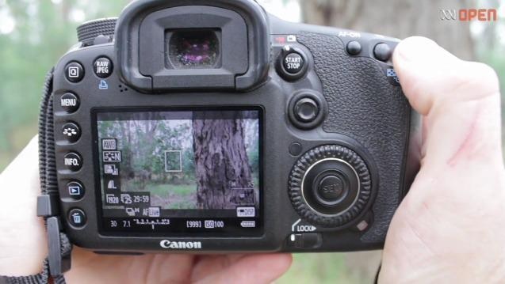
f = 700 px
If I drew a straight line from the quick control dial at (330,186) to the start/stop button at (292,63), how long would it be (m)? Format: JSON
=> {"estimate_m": 0.048}
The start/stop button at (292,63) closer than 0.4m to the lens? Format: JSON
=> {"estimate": true}
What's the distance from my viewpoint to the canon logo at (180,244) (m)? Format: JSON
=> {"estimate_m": 0.270}
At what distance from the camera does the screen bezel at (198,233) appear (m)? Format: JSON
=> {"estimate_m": 0.269}
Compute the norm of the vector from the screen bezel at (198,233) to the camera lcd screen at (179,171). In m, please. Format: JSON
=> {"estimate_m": 0.025}
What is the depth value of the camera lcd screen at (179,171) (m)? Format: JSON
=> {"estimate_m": 0.265}
